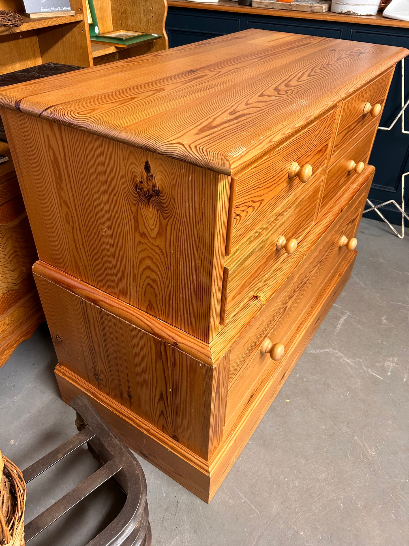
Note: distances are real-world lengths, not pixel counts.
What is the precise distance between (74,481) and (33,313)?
1.83ft

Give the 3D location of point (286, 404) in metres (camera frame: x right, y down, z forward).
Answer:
(0.29, 0.47, 1.46)

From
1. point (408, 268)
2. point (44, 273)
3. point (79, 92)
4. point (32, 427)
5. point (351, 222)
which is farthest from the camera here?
point (408, 268)

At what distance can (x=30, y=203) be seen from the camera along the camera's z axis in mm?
980

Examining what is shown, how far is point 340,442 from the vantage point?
1347mm

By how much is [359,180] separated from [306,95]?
0.76m

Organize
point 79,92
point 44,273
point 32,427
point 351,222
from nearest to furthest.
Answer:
1. point 79,92
2. point 44,273
3. point 32,427
4. point 351,222

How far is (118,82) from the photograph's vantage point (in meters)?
0.91

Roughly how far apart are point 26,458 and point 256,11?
2.50 m

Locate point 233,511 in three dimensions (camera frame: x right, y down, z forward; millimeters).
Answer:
(82, 673, 1159)

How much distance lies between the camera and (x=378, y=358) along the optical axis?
1.65 m

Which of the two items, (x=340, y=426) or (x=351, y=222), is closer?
(x=340, y=426)

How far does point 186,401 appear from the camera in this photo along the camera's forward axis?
1001 millimetres

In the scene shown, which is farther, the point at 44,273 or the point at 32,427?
the point at 32,427

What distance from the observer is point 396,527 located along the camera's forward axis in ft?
3.74

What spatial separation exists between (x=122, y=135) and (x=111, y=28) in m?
1.76

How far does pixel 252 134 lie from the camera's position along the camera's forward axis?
67cm

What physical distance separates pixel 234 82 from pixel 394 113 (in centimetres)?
175

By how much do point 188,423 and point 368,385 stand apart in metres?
0.82

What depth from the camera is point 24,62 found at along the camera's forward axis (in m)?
1.71

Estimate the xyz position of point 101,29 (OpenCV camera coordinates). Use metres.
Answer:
(-0.51, -1.20, 2.02)

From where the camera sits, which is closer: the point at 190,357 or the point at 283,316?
the point at 190,357

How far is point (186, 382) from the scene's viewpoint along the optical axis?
0.96 metres
